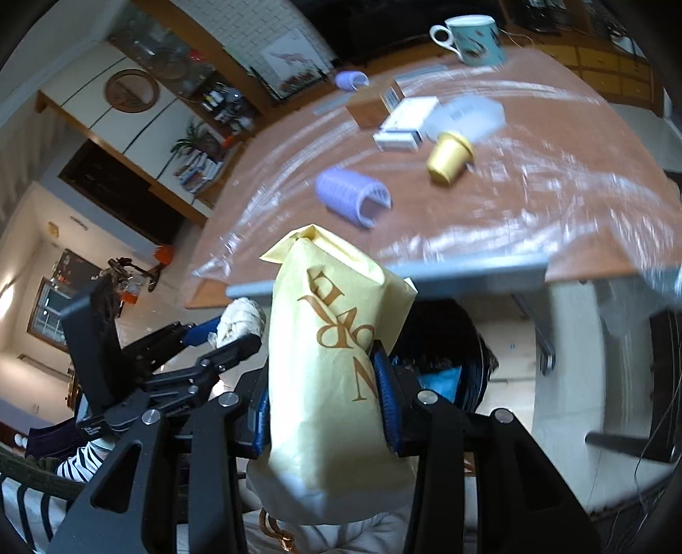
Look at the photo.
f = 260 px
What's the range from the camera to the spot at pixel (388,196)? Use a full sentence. The spot at pixel (388,196) appears at a camera distance of 8.5 in.
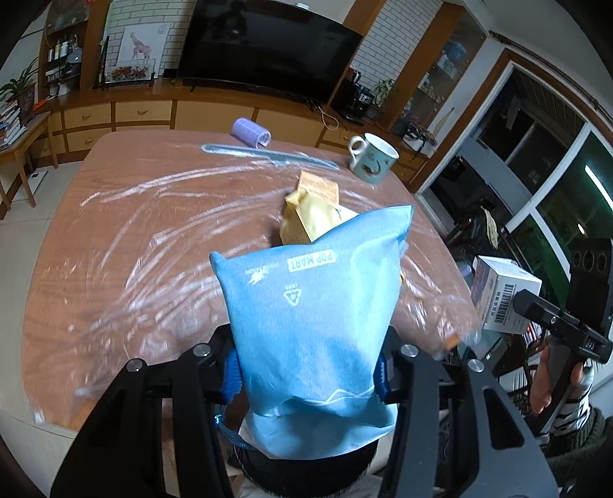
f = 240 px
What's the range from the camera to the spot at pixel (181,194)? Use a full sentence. The spot at pixel (181,194) appears at a camera distance of 10.6 in.
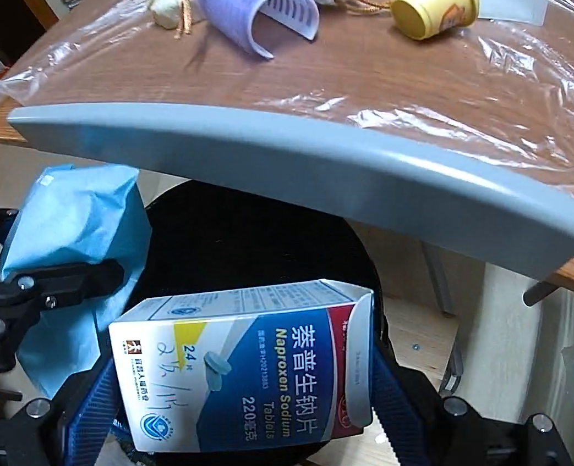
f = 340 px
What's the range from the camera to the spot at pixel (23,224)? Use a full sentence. The spot at pixel (23,224) appears at a camera distance of 4.4 in.
